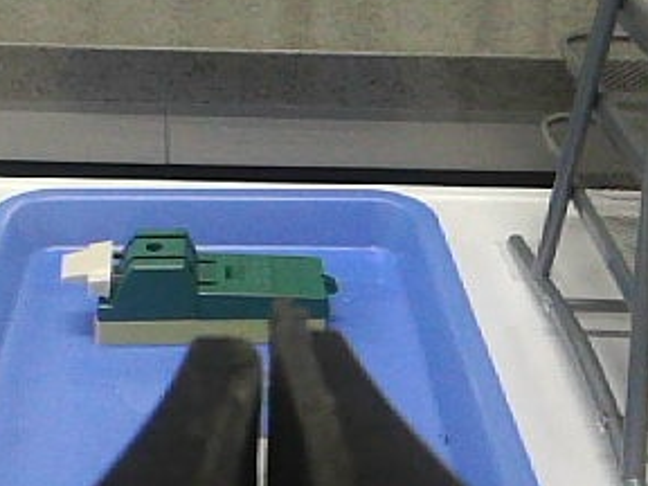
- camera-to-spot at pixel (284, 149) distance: 0.738 m.
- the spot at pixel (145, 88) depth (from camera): 0.708 m.
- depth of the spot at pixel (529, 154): 0.745 m.
